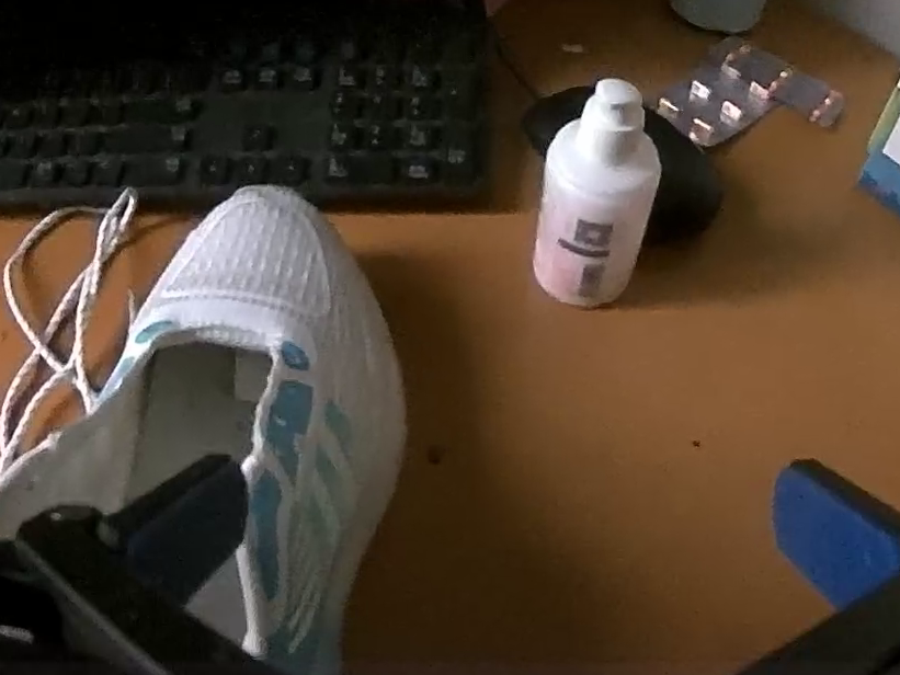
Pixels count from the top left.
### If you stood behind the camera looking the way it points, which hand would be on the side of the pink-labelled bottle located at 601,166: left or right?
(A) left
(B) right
B

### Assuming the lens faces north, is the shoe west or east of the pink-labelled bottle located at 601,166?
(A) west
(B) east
A

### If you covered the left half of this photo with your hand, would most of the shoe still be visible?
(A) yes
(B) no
B

